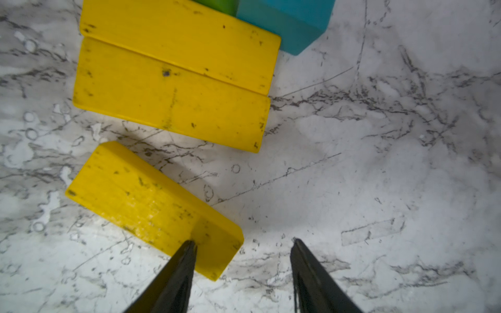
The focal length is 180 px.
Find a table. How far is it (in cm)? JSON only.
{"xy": [380, 162], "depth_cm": 13.1}
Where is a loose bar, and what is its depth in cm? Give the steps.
Location: (151, 209)
Endpoints: (84, 164), (230, 261)
Apparent span = √((230 - 84)² + (261 - 164)²) = 175 px
Real span ≈ 8.7 cm
Distance = focal length × real span / apparent span = 180 × 8.7 / 175 = 8.9 cm
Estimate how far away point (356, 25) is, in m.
0.12
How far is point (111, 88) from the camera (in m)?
0.08
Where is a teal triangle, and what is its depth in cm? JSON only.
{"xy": [293, 24], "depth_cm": 8.2}
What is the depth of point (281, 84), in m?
0.11
